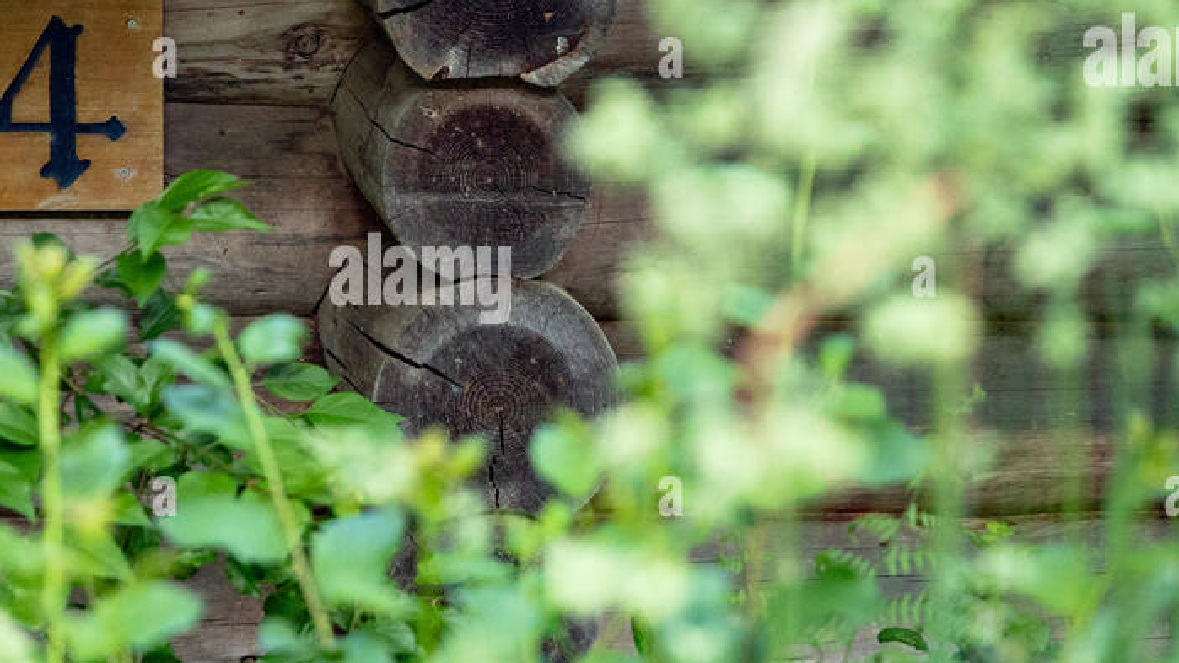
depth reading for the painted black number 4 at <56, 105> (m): 1.98
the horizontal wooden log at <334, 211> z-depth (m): 2.03
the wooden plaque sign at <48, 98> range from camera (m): 1.99
